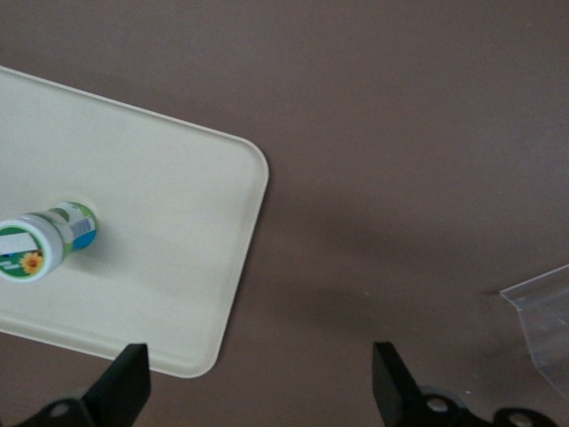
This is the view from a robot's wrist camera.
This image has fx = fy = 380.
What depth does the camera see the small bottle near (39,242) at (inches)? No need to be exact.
That's 12 in.
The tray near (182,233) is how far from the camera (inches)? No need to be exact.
It's about 15 in away.
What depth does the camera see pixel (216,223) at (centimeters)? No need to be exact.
Its depth is about 39 cm.
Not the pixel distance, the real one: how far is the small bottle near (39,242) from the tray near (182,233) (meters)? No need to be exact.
approx 0.13 m
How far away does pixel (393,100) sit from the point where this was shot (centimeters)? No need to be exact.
36 cm, roughly.
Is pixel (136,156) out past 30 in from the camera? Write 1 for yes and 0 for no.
0
